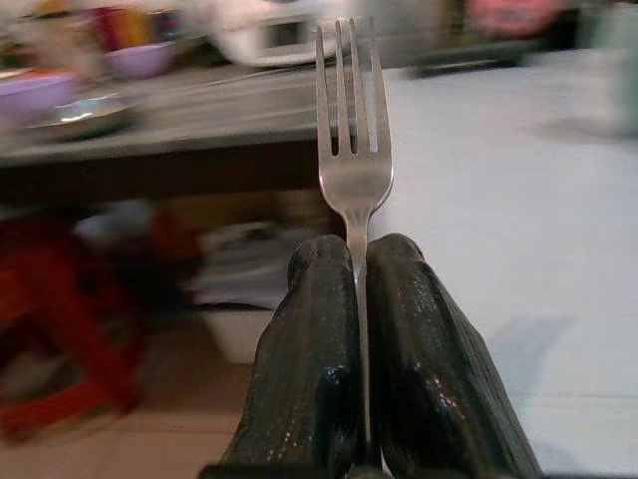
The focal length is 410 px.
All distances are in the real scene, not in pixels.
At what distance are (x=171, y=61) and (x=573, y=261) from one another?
42.24 inches

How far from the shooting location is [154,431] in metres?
0.939

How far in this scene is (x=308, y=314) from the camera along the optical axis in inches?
2.59

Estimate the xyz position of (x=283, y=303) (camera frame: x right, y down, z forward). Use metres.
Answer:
(-0.007, 0.013, 0.075)

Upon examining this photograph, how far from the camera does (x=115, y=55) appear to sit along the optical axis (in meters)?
0.960

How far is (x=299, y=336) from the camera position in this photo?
0.062 m

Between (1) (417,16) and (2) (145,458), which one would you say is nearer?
(2) (145,458)

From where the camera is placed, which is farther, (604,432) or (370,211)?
(604,432)

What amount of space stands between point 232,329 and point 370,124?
0.939 metres

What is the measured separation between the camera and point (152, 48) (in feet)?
3.273

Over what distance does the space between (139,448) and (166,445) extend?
0.211ft

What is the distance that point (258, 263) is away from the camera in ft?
3.278

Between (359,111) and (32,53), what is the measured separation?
48.29 inches

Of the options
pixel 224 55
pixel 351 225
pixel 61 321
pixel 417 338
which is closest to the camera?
pixel 417 338

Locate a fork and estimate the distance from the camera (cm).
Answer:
(356, 182), 11.7 cm

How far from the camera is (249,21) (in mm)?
827

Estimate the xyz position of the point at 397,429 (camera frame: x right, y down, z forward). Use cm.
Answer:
(1.2, 3.1, 6.2)

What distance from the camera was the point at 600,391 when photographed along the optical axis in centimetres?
14.6
